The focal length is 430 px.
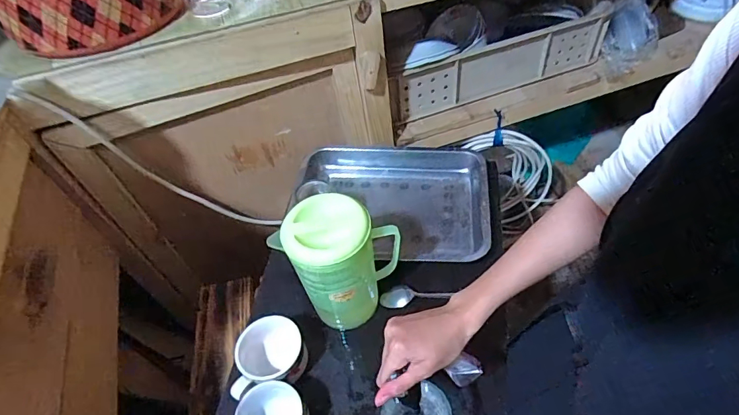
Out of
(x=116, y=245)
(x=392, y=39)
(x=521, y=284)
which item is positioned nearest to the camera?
(x=521, y=284)

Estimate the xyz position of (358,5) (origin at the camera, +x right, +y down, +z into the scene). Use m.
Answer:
(-0.017, -0.339, 0.725)

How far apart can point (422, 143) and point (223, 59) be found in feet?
1.538

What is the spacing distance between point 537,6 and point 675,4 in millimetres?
499

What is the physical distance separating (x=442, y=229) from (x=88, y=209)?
2.151ft

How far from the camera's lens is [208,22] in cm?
70.7

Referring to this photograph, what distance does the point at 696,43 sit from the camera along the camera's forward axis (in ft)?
3.737

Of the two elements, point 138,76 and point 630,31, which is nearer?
point 138,76

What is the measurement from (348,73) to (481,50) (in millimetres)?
332

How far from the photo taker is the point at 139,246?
923mm

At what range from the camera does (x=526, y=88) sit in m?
1.062

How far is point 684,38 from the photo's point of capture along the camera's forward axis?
114.8 cm

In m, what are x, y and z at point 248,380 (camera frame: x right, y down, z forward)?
(-0.155, 0.222, 0.568)

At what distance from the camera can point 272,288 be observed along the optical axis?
0.715 m

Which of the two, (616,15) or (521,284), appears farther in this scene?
(616,15)

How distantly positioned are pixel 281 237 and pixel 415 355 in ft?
0.712

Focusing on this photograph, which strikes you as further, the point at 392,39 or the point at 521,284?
the point at 392,39

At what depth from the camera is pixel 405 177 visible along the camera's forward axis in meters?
0.847

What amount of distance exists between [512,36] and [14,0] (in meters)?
0.907

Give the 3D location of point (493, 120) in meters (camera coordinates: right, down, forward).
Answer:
(0.301, -0.211, 1.032)

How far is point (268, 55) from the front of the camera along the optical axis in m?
0.728

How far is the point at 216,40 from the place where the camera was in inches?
27.23

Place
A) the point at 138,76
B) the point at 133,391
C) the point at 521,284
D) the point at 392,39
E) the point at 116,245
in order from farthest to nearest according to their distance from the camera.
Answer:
the point at 392,39, the point at 116,245, the point at 133,391, the point at 138,76, the point at 521,284
